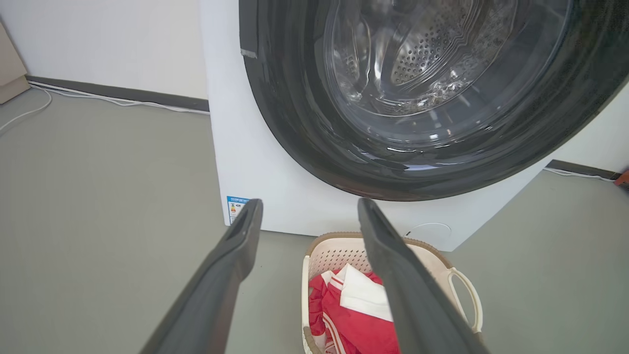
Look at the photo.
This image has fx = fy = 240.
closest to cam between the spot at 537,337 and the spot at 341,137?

The spot at 341,137.

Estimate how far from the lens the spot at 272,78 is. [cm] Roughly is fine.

32 cm.

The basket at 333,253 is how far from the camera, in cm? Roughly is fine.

49 cm.

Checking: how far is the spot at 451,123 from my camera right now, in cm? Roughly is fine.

39 cm.

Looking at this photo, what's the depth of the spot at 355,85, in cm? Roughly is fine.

37 cm.

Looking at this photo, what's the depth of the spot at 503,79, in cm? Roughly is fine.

34 cm.

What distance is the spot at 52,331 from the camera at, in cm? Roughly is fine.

39 cm.

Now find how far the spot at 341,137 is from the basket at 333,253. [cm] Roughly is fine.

24 cm.

